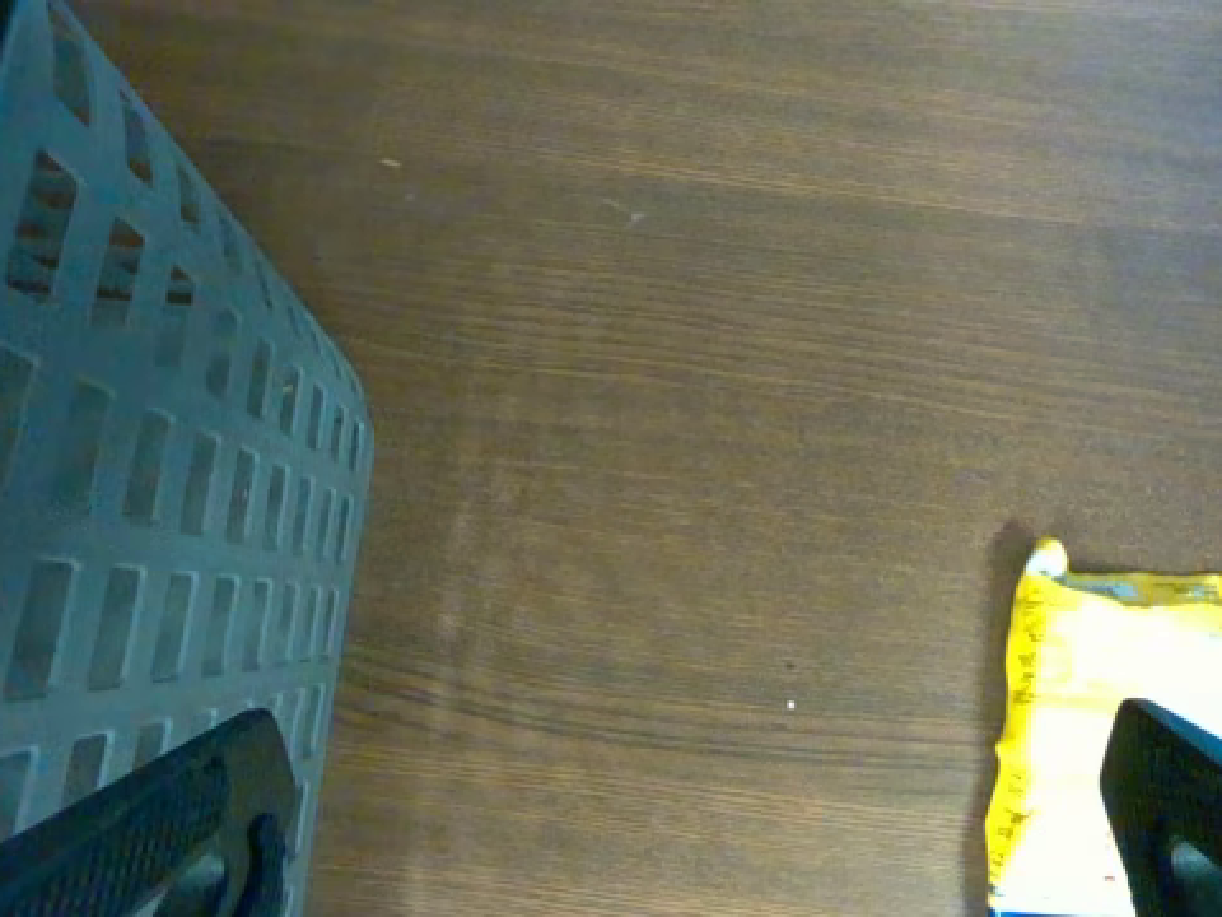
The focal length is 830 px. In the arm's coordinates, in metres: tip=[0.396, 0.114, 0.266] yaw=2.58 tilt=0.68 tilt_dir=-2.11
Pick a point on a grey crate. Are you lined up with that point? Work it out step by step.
Grey crate: pixel (131, 431)
Where the gripper would land, going straight down: (707, 678)
Error right in the image ≈ -0.135 m
Error up in the image ≈ 0.061 m
Image right, in the arm's axes = (cos(yaw), sin(yaw)) = (cos(2.58), sin(2.58)) = (-0.846, 0.533)
Image up, in the arm's axes = (-sin(yaw), cos(yaw)) = (-0.533, -0.846)
Move = error right × image right + error up × image up = -0.135 × (-0.846, 0.533) + 0.061 × (-0.533, -0.846) = (0.082, -0.124) m
Target = tip + move = (0.396, 0.114) + (0.082, -0.124) = (0.478, -0.010) m
Distance to move = √(0.082² + (-0.124)²) = 0.149 m
Lined up (within 0.02 m)? 0.149 ≥ 0.02, so no
